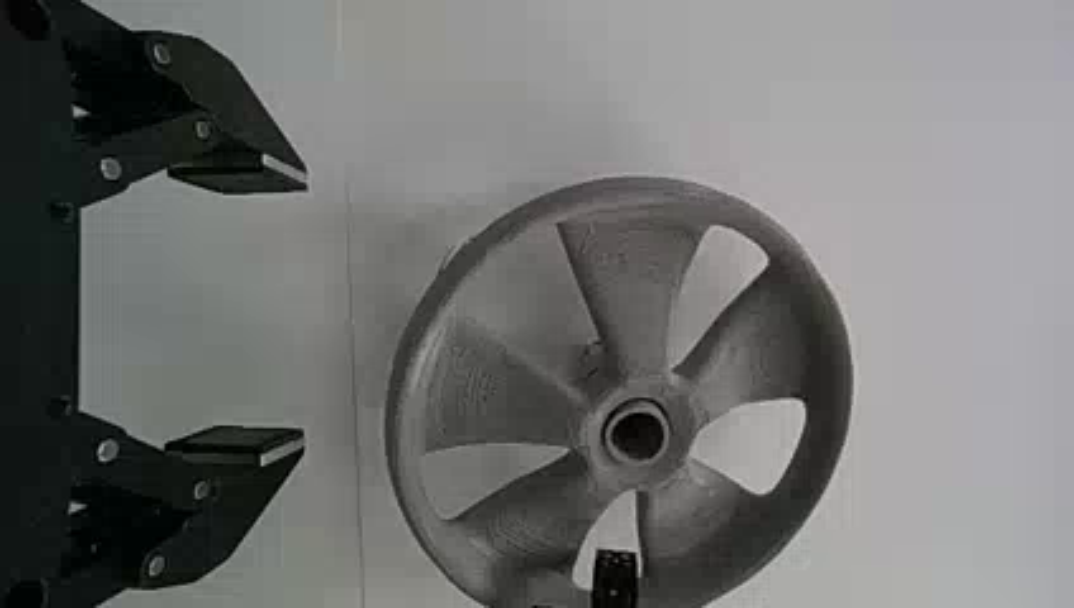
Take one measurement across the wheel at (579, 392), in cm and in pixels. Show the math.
Actual size: about 26.3 cm
Opposite edges: (388, 395), (849, 388)
Size in the image = sqrt((849 - 388)^2 + (395 - 388)^2) = 461 px
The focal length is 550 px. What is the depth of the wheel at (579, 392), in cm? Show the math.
Distance from the camera = focal length * actual size / size in the image = 550 * 26.3 / 461 = 31.4 cm
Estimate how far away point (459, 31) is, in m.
0.373
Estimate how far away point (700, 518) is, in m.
0.370
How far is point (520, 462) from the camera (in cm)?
44.7
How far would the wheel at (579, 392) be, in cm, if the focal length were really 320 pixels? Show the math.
Distance from the camera = focal length * actual size / size in the image = 320 * 26.3 / 461 = 18.3 cm
